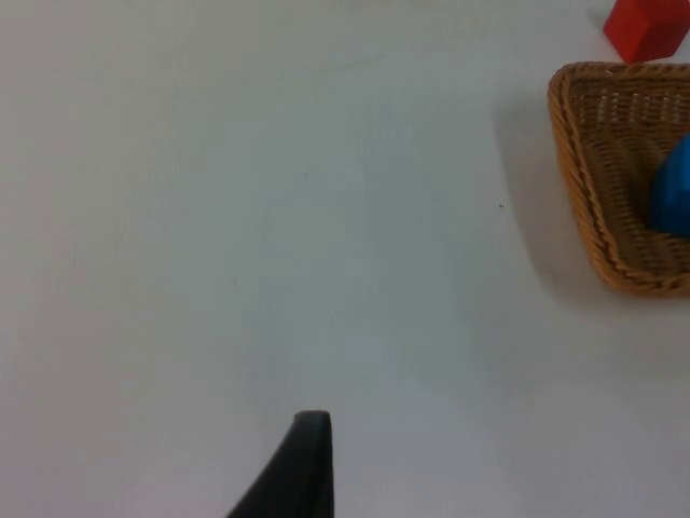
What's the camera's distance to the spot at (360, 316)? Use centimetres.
45.7 cm
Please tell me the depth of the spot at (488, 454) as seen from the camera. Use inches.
16.4 in
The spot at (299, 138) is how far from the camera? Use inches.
20.8 in
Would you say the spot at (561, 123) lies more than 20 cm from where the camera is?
Yes
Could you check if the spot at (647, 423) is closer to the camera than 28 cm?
No
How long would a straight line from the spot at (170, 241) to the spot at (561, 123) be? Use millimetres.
291 mm
